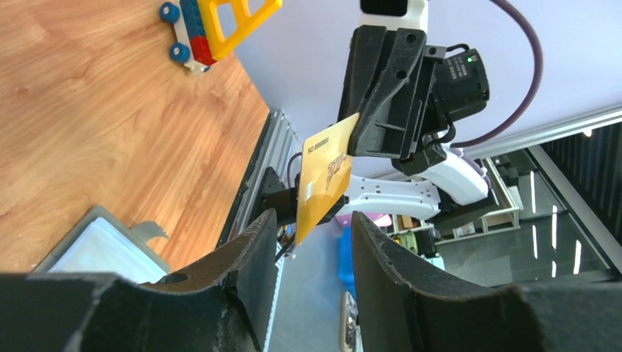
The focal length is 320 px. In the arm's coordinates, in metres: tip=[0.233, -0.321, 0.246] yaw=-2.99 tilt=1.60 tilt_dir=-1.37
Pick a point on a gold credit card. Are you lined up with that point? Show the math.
Gold credit card: at (327, 160)
Spot straight below the gripper: (31, 302)
Offset right in the picture ≈ 0.008 m
Offset up in the picture ≈ 0.042 m
Picture right, in the arm's axes = (cos(yaw), sin(yaw)) = (cos(-2.99), sin(-2.99)) = (-0.989, -0.151)
Picture up, in the arm's axes = (-sin(yaw), cos(yaw)) = (0.151, -0.989)
Move = offset right × picture right + offset up × picture up = 0.008 × (-0.989, -0.151) + 0.042 × (0.151, -0.989) = (-0.002, -0.043) m
Goal = tip + move = (0.233, -0.321) + (-0.002, -0.043) = (0.231, -0.364) m
Distance to move = √((-0.002)² + (-0.043)²) = 0.043 m
Lined up (within 0.02 m)? 0.043 ≥ 0.02, so no
